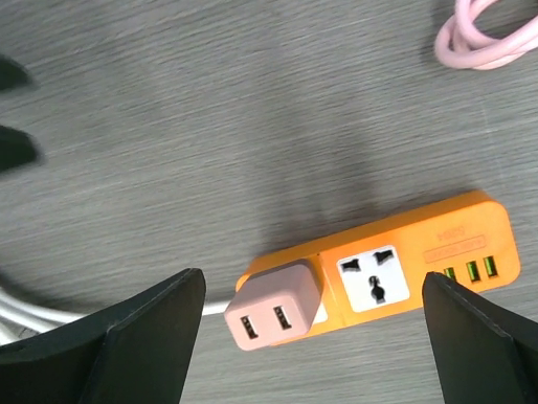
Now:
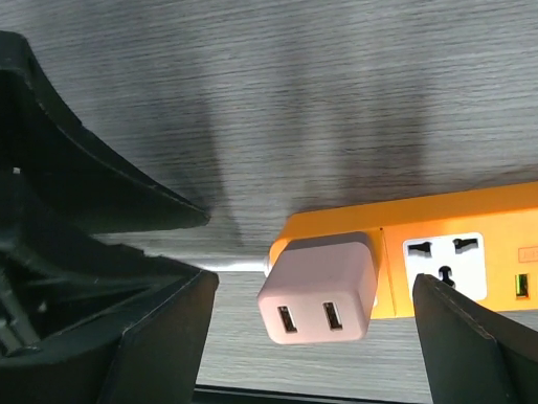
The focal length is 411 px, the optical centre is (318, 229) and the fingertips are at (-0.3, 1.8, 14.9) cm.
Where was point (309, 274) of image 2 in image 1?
[263, 290]
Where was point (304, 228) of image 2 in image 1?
[261, 265]
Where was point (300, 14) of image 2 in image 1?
[238, 108]
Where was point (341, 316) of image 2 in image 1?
[289, 317]
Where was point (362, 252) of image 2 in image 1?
[303, 270]
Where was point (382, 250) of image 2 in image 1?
[322, 272]
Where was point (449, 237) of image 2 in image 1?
[370, 252]
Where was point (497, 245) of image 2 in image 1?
[407, 252]
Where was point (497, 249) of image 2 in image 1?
[408, 255]
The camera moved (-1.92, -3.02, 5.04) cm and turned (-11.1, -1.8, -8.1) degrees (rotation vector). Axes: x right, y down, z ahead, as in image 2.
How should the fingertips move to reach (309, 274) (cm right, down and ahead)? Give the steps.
Same point in image 1: (263, 290)
Lens distortion: small
With the camera's turn undone = (263, 290) rotated by (11.1, 1.8, 8.1) degrees = (274, 203)
Parallax in y = 203 - 274 = -71 px
Pixels from centre = 203 - 229 = -26 px
Depth = (focal length * move down - pixels from centre * move ahead) / parallax = (411 * (-3.02) - (-26) * 5.04) / (-71) = (-1241.22 - (-131.04)) / (-71) = -1110.18 / (-71) = 15.6 cm
Right of the camera = (x - centre x) * depth / focal length = (309 - 318) * 15.6 / 411 = -0.3 cm
Down from the camera = (y - centre y) * depth / focal length = (274 - 229) * 15.6 / 411 = 1.7 cm
From the fingertips = (right, down, depth) - fingertips = (-0.3, 1.7, 15.6) - (-0.3, 1.8, 14.9) = (0.0, -0.1, 0.7) cm
If I closed now, would that point be between the fingertips? yes
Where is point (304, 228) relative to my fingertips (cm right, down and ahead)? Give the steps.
Same point in image 1: (261, 265)
Lens distortion: small
With the camera's turn undone = (261, 265) rotated by (11.1, 1.8, 8.1) degrees = (275, 178)
Parallax in y = 178 - 228 = -50 px
Pixels from centre = 178 - 229 = -51 px
Depth = (focal length * move down - pixels from centre * move ahead) / parallax = (411 * (-3.02) - (-51) * 5.04) / (-50) = (-1241.22 - (-257.04)) / (-50) = -984.18 / (-50) = 19.7 cm
Right of the camera = (x - centre x) * depth / focal length = (304 - 318) * 19.7 / 411 = -0.7 cm
Down from the camera = (y - centre y) * depth / focal length = (228 - 229) * 19.7 / 411 = 0.0 cm
From the fingertips = (right, down, depth) - fingertips = (-0.7, 0.0, 19.7) - (-0.3, 1.8, 14.9) = (-0.4, -1.8, 4.8) cm
If I closed now, would that point be between the fingertips? no
